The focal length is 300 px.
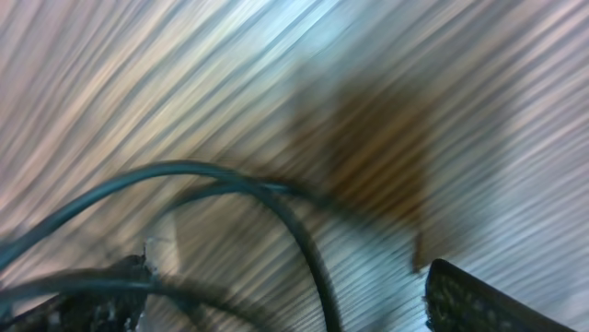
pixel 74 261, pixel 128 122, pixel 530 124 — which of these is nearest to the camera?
pixel 530 124

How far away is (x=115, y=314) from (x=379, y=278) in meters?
0.08

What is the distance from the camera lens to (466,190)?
0.314ft

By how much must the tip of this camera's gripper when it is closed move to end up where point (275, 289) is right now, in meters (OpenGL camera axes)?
(-0.006, -0.014, -0.023)

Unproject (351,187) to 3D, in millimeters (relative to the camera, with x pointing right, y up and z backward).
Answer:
(20, -8, -101)

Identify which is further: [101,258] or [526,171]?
[101,258]

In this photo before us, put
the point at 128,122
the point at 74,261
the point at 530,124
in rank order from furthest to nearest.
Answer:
the point at 74,261, the point at 128,122, the point at 530,124

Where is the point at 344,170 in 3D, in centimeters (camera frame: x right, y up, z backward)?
(1.8, -0.2, -10.0)

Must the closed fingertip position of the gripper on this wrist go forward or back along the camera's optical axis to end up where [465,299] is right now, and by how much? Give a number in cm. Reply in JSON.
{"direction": "back", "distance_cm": 1.9}

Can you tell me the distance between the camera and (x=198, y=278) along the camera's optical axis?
122mm

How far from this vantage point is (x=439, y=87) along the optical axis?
3.50 inches

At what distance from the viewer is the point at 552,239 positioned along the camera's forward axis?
0.10 metres

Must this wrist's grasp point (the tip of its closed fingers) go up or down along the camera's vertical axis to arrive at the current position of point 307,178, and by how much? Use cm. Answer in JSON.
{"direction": "up", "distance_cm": 3.0}

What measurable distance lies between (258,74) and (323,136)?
29mm

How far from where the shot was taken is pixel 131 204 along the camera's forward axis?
4.64 inches

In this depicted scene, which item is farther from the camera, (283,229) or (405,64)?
(283,229)

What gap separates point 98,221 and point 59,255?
0.03 metres

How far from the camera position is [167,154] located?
0.11 m

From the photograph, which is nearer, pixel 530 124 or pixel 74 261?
pixel 530 124

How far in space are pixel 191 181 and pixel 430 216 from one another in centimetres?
8.5

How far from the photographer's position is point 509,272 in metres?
0.10

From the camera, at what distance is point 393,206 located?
0.331ft

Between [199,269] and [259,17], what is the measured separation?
0.317 feet

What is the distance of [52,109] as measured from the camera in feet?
0.37

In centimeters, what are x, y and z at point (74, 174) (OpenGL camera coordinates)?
(-8.7, -0.4, -11.8)

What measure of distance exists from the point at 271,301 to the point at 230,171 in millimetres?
55

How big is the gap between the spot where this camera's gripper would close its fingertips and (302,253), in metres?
0.02
